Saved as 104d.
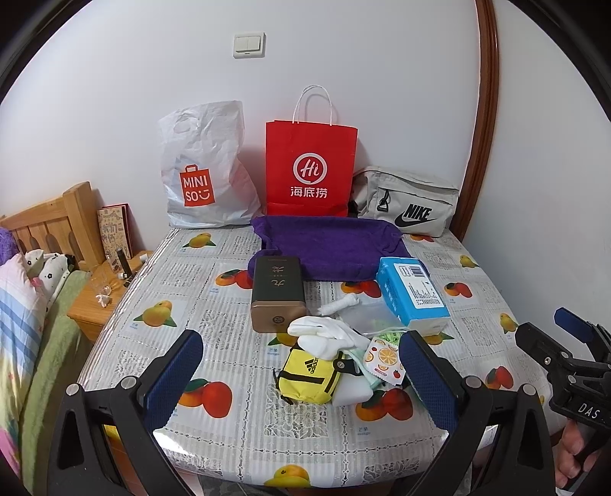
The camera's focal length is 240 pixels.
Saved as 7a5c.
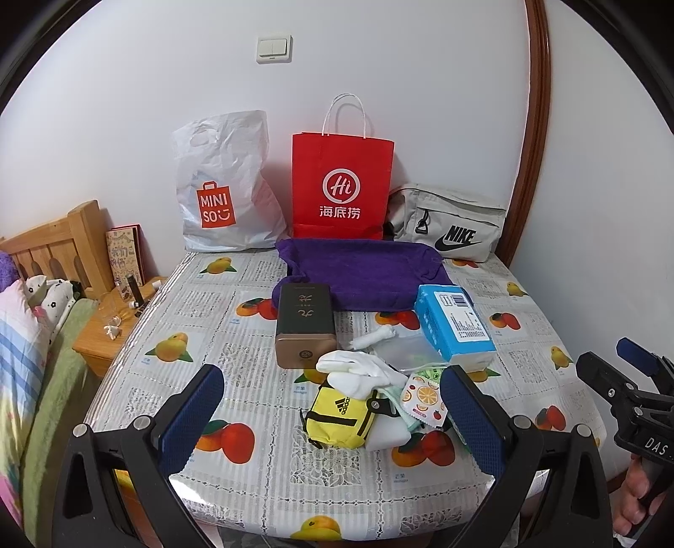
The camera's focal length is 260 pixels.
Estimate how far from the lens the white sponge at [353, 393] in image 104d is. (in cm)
Estimated at 25.6 cm.
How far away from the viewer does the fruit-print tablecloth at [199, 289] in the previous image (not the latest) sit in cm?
41.8 cm.
